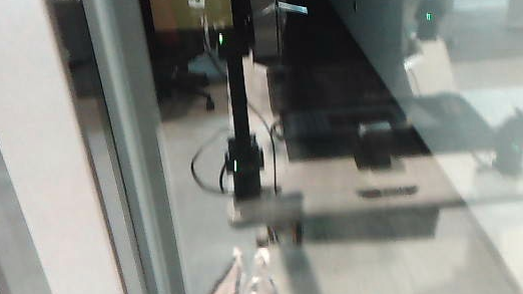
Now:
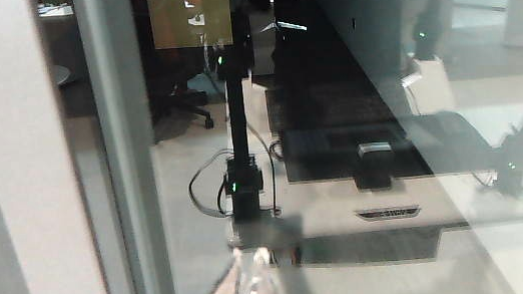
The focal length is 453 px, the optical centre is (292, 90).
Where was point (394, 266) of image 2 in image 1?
[393, 244]
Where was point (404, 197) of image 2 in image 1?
[403, 176]
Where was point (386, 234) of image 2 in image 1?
[385, 213]
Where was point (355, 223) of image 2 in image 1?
[354, 201]
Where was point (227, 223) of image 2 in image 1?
[229, 200]
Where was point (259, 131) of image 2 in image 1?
[261, 112]
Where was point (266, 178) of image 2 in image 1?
[266, 157]
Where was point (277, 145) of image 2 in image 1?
[278, 126]
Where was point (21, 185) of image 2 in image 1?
[32, 163]
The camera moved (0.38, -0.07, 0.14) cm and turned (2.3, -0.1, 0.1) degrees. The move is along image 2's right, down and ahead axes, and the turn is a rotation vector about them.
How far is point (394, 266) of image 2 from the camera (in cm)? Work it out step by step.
In image 1: (393, 244)
Lens distortion: small
With the camera's turn undone = (393, 244) rotated by (-2.3, 0.1, -0.1) degrees = (396, 264)
Shift in x = 396 - 394 = 2 px, too small to triangulate
Estimated depth ~ 90.0 cm
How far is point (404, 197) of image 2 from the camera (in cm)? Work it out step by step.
In image 1: (403, 176)
Lens distortion: small
With the camera's turn undone = (403, 176) rotated by (-2.3, 0.1, -0.1) degrees = (405, 195)
Shift in y = 195 - 197 = -2 px, too small to triangulate
Estimated depth ~ 107.0 cm
